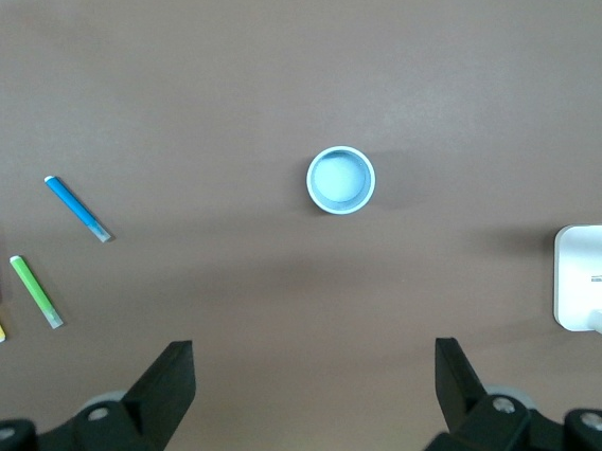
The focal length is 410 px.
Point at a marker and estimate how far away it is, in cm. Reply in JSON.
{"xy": [53, 181], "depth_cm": 62.7}
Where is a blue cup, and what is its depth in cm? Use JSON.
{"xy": [340, 176], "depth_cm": 62.5}
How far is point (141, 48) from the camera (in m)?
0.62
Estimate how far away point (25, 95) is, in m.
0.63
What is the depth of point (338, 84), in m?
0.62
